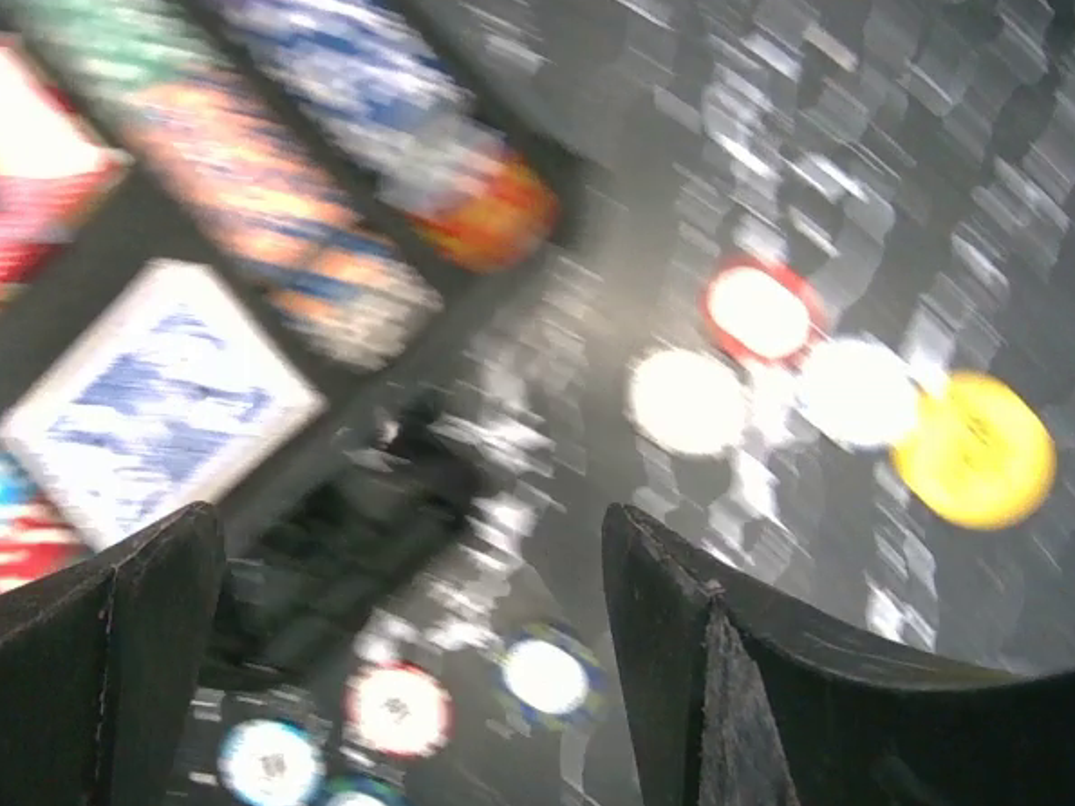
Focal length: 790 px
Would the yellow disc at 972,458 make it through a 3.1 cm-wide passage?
No
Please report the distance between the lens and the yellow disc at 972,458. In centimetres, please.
29.1
